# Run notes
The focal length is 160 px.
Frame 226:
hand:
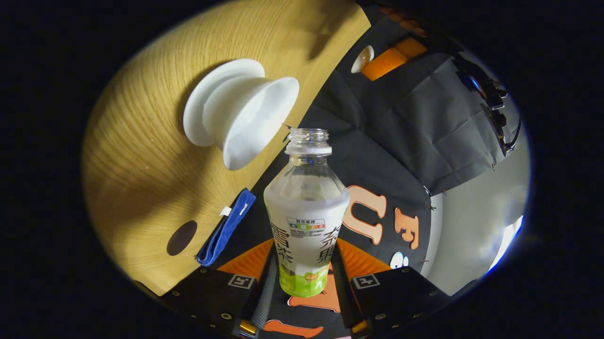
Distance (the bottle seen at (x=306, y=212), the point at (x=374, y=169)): 81.9 cm
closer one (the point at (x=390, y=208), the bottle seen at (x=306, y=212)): the bottle seen at (x=306, y=212)
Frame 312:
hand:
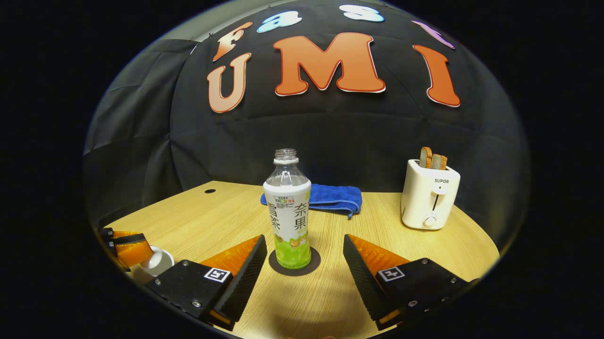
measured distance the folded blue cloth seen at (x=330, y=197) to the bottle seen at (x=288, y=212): 25.5 cm
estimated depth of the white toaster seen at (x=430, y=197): 21.9 cm
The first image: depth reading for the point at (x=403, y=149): 86.5 cm
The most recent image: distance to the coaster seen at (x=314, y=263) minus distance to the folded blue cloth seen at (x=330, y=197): -18.7 cm
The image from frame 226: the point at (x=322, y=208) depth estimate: 7.9 cm
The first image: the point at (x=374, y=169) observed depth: 78.8 cm
